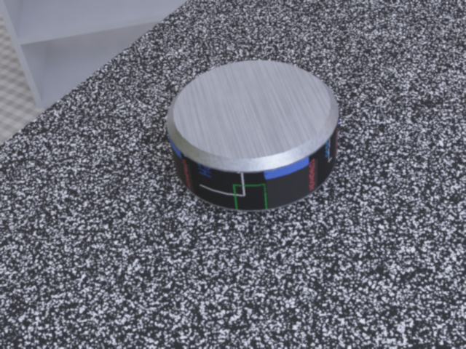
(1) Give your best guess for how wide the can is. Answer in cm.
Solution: 8.1
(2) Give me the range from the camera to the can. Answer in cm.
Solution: 28.8
